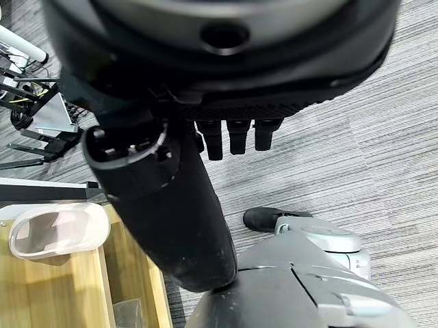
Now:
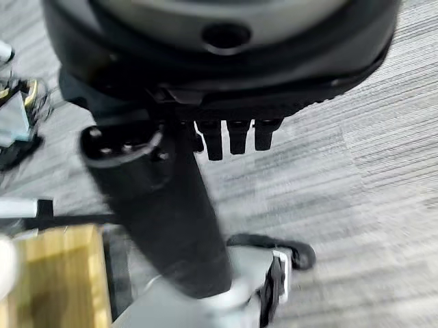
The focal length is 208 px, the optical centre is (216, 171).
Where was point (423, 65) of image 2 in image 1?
[419, 61]
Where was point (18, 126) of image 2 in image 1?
[61, 120]
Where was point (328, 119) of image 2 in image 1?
[335, 111]
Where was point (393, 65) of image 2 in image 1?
[393, 62]
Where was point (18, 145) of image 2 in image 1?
[64, 136]
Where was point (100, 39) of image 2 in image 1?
on the gripper
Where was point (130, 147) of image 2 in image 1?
on the gripper
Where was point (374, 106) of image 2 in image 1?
[376, 98]
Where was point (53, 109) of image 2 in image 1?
hidden
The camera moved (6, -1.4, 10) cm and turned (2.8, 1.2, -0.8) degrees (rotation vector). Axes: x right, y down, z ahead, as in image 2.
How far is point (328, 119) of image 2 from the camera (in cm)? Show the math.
Match in image 1: (335, 111)
Lens distortion: small
With the camera's turn undone = (335, 111) rotated by (-2.8, -1.2, 0.8) degrees = (329, 124)
Shift in y = 124 - 119 = 5 px, too small to triangulate
Estimated depth: about 47.8 cm
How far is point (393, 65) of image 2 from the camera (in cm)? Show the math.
Match in image 1: (393, 62)
Lens distortion: small
With the camera's turn undone = (393, 62) rotated by (-2.8, -1.2, 0.8) degrees = (383, 79)
Shift in y = 79 - 65 = 14 px
Pixels from centre = 79 - 171 = -92 px
Depth = (focal length * move down - pixels from centre * move ahead) / shift = (208 * (-1.4) - (-92) * 10) / 14 = (-291.2 - (-920)) / 14 = 628.8 / 14 = 44.9 cm
